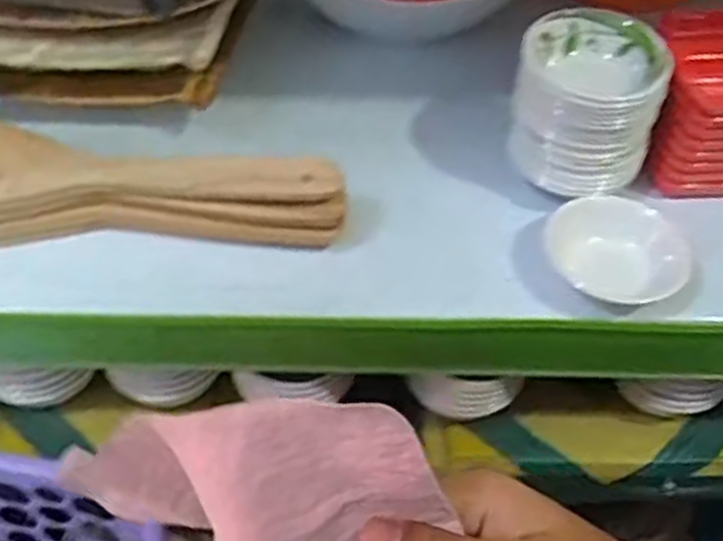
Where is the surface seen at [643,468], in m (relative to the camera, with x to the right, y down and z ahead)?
(0.202, 0.142, 0.580)

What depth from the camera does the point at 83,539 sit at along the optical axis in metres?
0.57

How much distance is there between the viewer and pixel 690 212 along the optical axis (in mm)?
544

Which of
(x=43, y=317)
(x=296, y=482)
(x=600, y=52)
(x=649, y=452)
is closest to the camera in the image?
(x=296, y=482)

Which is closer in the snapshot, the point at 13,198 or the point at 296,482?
the point at 296,482

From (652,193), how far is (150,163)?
33.6 cm

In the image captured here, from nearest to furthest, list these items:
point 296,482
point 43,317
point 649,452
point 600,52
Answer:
point 296,482 → point 43,317 → point 600,52 → point 649,452

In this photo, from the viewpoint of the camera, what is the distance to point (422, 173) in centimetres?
56.1

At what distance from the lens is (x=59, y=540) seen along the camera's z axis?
0.57 meters

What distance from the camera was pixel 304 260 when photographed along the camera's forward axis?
50.2 cm

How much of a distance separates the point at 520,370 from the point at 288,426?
0.895 ft

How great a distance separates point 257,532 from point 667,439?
409 millimetres

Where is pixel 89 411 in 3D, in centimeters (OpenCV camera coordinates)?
(-19.8, 10.3, 58.0)

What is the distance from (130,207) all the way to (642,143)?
326 mm

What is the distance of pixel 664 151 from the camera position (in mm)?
525

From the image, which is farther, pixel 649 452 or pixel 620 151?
pixel 649 452

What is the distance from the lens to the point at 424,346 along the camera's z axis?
490 millimetres

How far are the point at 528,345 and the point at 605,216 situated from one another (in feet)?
0.32

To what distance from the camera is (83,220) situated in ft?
1.66

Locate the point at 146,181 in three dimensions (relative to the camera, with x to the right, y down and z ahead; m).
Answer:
(-0.131, -0.054, 0.487)

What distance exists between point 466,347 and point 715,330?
15.1 centimetres

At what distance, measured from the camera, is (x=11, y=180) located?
19.24 inches
